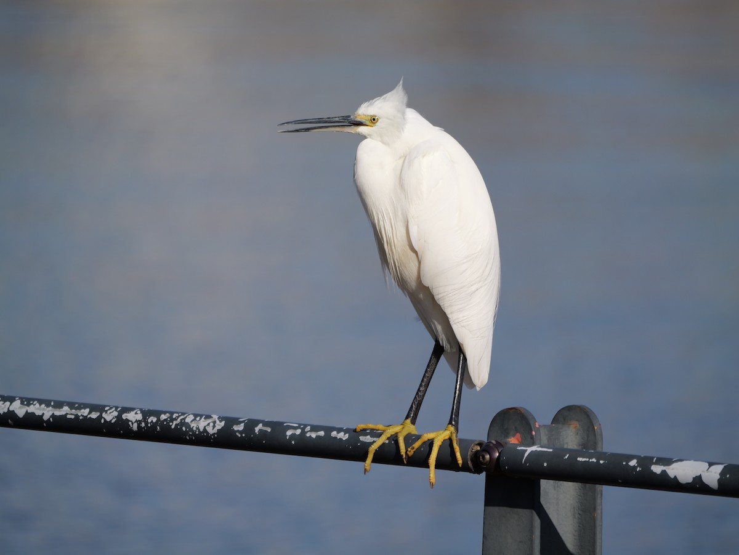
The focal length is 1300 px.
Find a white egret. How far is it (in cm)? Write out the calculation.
Location: (428, 243)
Edges: (395, 89), (460, 464)
Apparent size = √((460 − 395)² + (464 − 89)²) = 381 px
True size ≈ 43.0 cm
Distance from the camera = focal length × true size ÷ apparent size = 1300 × 43.0 ÷ 381 = 146.7 cm
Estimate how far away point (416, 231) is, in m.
1.445
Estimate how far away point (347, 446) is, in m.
1.046
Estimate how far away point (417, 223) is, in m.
1.442
